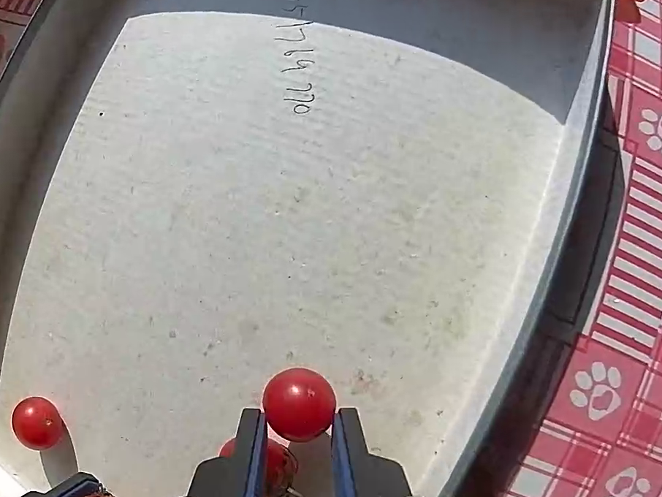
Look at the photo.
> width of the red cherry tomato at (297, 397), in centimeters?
2.0 cm wide.
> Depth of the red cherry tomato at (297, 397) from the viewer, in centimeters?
It's roughly 11.7 cm from the lens.
